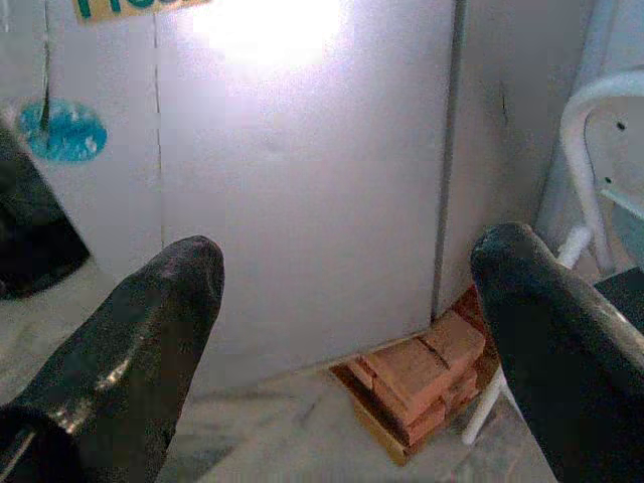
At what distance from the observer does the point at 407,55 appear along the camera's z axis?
0.453 m

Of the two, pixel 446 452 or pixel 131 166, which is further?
pixel 446 452

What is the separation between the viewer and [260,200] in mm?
503

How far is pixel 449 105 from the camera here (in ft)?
1.692

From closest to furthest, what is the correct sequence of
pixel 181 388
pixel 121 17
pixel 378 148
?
pixel 181 388, pixel 121 17, pixel 378 148

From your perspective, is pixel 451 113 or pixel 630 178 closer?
pixel 630 178

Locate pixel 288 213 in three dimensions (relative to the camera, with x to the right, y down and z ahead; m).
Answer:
(-0.043, -0.031, 0.528)

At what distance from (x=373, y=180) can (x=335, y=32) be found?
191mm

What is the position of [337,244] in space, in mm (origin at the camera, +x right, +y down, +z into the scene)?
(23, 9, 586)

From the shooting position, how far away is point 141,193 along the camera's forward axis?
1.491ft

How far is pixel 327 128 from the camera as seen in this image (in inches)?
18.65

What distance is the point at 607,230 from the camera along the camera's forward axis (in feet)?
1.558

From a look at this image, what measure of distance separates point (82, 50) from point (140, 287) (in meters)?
0.380

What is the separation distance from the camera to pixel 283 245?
55.7cm

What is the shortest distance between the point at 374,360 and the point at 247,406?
1.128 feet

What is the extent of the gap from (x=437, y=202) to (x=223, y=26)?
373 millimetres

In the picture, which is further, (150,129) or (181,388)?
(150,129)

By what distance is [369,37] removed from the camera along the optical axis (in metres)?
0.428

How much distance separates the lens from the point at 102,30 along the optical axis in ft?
1.161

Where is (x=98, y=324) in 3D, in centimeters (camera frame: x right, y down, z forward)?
(-3.6, 1.4, 6.5)

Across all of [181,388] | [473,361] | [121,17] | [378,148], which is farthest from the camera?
[473,361]

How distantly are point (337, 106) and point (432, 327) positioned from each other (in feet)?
1.672

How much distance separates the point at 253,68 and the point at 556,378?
1.335 ft
